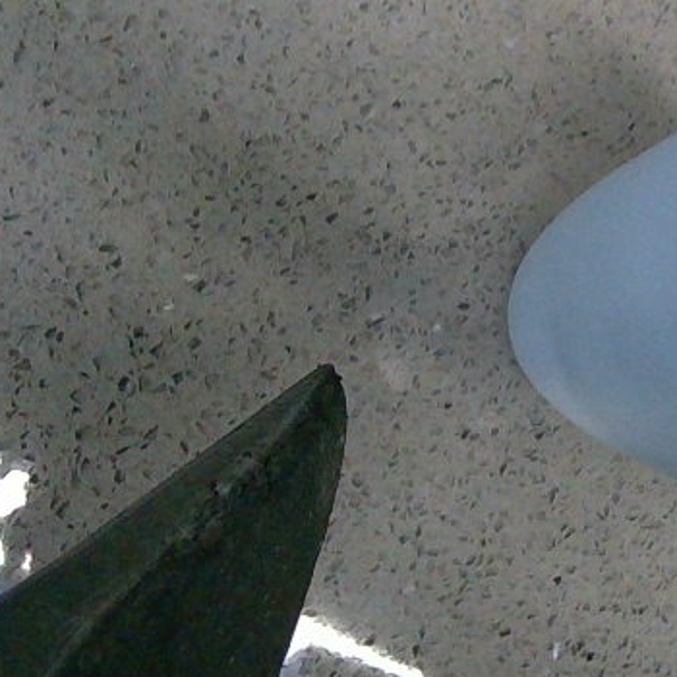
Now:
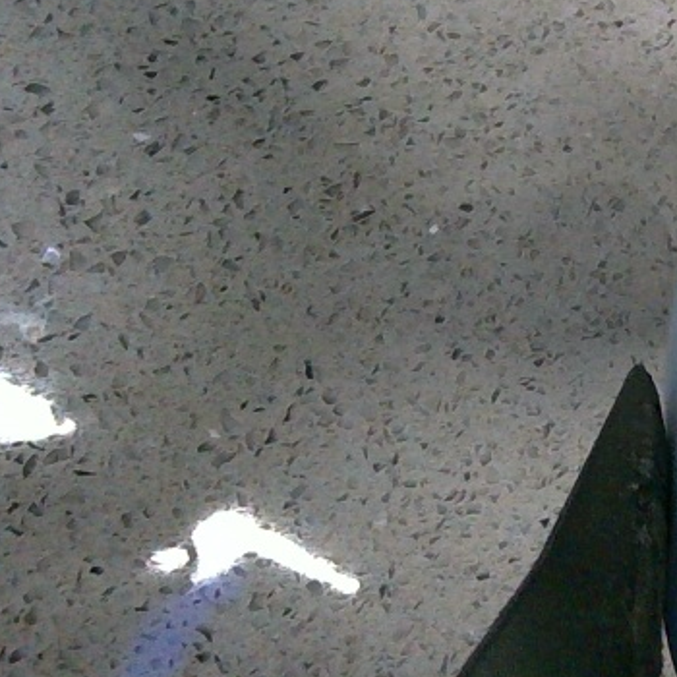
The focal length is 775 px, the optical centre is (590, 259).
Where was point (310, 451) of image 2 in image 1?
[344, 529]
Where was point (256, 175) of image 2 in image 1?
[284, 298]
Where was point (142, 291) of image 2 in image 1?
[197, 404]
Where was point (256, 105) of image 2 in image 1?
[280, 241]
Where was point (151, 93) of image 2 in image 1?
[196, 241]
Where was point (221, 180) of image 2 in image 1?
[256, 305]
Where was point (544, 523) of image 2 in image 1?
[557, 580]
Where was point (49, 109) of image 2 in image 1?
[117, 263]
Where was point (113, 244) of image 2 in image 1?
[172, 367]
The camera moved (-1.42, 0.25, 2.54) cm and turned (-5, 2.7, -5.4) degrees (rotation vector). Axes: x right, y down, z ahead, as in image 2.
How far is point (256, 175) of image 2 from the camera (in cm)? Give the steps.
In image 1: (284, 298)
Lens distortion: small
Without the rotation = (284, 298) rotated by (5, -2.7, 5.4) degrees = (241, 199)
Disparity in y = 199 - 175 = 24 px
Pixels from centre = 199 - 259 = -60 px
Depth = (focal length · move down - pixels from centre · move ahead) / disparity = (775 · 0.25 - (-60) · 2.54) / 24 = (193.75 - (-152.4)) / 24 = 346.15 / 24 = 14.4 cm
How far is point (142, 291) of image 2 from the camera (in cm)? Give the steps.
In image 1: (197, 404)
Lens distortion: small
Without the rotation = (197, 404) rotated by (5, -2.7, 5.4) degrees = (145, 298)
Disparity in y = 298 - 291 = 7 px, too small to triangulate
Depth by eye ≈ 13.3 cm
